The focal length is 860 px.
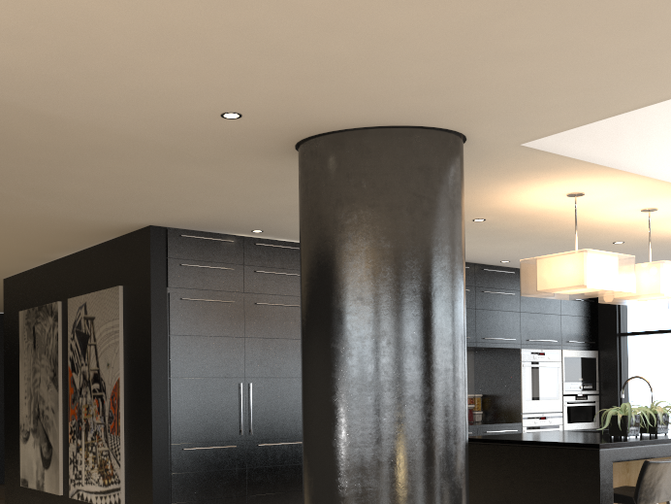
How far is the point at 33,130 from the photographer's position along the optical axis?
4.43m

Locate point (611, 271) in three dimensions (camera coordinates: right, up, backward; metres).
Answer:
(1.83, -0.13, -5.76)

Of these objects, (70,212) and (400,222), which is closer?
(400,222)

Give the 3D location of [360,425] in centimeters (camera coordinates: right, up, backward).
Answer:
(13, -87, -427)

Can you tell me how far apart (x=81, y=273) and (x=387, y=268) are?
4370 millimetres

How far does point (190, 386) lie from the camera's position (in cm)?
682

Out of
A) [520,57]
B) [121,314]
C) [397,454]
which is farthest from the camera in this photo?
[121,314]

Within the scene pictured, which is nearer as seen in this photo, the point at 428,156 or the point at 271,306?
the point at 428,156

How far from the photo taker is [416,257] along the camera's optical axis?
173 inches

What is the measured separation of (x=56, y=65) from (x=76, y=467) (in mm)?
5030

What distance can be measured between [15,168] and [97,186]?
595mm

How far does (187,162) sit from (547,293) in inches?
108

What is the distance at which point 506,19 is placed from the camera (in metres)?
3.28

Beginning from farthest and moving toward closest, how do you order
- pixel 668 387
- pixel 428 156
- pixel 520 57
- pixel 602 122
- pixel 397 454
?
pixel 668 387, pixel 602 122, pixel 428 156, pixel 397 454, pixel 520 57

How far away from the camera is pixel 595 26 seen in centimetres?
336

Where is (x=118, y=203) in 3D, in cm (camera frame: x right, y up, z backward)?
(-152, 34, -608)

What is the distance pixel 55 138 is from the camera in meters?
4.57

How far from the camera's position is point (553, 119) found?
14.6 ft

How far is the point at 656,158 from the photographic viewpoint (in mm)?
5714

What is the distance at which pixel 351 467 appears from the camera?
13.9ft

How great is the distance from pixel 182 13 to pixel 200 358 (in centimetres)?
415

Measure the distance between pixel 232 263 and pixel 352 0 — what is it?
4.34m

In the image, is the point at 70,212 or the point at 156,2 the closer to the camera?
the point at 156,2
